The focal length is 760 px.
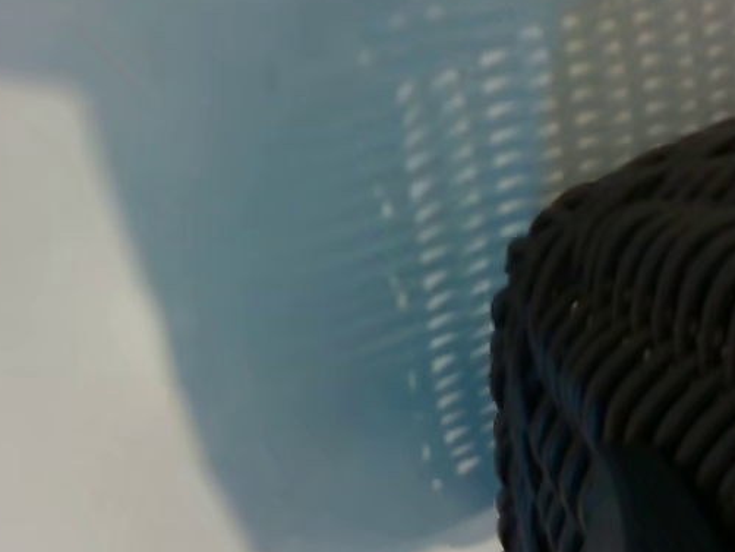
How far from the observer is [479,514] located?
0.744 feet

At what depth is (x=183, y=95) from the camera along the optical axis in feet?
0.442

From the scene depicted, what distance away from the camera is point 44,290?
0.139 meters

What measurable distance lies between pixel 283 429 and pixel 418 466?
0.150ft

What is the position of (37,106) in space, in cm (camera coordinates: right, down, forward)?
(-5.5, -2.8, 12.4)

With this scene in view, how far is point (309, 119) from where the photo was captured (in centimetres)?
14.8

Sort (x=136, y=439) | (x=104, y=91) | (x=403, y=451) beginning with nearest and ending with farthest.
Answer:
(x=104, y=91) → (x=136, y=439) → (x=403, y=451)

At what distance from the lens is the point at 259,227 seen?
0.502 ft

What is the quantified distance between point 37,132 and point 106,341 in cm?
4.3

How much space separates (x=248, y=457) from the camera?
0.583 ft

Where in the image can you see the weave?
(675, 290)

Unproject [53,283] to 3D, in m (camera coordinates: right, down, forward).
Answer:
(-0.057, 0.001, 0.139)

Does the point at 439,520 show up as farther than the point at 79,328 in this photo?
Yes

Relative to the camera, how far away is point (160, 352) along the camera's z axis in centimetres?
15.5

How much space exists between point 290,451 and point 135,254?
0.216ft

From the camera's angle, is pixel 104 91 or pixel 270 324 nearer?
pixel 104 91

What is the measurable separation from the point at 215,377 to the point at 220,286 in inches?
0.85

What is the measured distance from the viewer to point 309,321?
16.9 centimetres
